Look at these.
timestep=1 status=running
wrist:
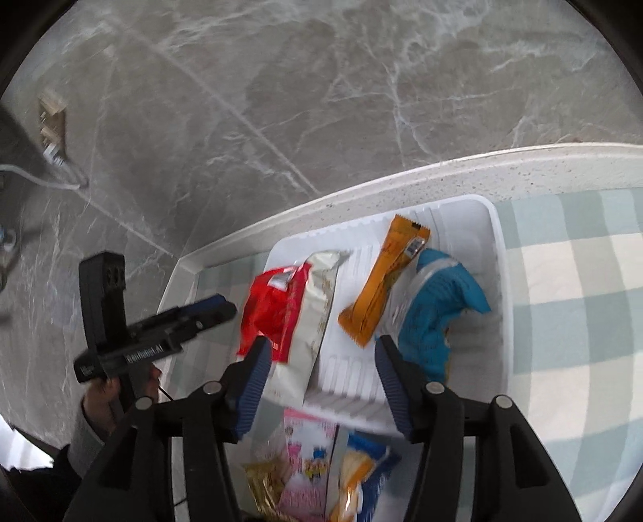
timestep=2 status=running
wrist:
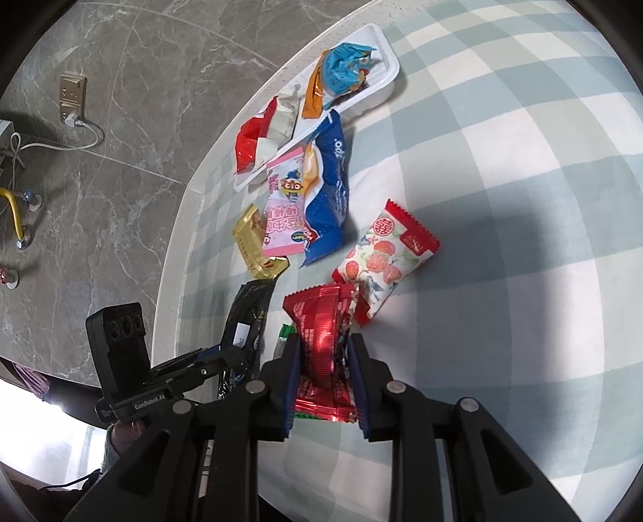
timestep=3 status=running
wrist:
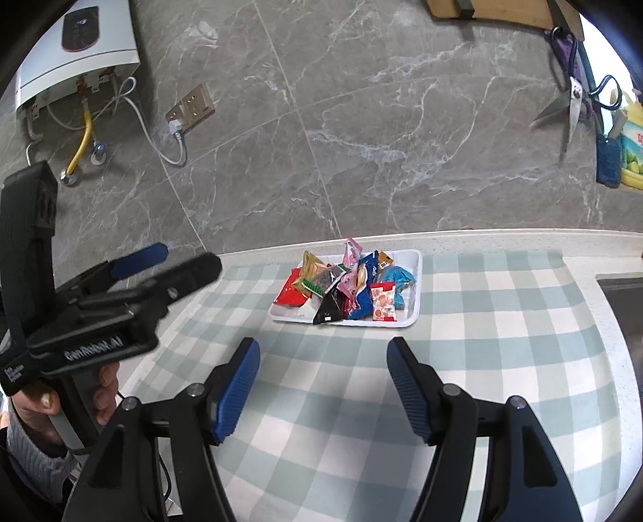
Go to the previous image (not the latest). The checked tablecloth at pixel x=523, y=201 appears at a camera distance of 96 mm.
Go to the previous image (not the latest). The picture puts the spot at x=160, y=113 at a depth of 348 mm.
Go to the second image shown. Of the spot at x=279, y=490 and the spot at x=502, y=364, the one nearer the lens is the spot at x=502, y=364.
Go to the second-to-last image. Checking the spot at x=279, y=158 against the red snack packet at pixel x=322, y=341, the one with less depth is the red snack packet at pixel x=322, y=341.
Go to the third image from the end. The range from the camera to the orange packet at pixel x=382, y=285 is 203 mm.
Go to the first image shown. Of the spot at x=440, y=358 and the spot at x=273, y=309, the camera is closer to the spot at x=440, y=358.
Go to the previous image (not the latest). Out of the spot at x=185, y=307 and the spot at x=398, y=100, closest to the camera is the spot at x=398, y=100.
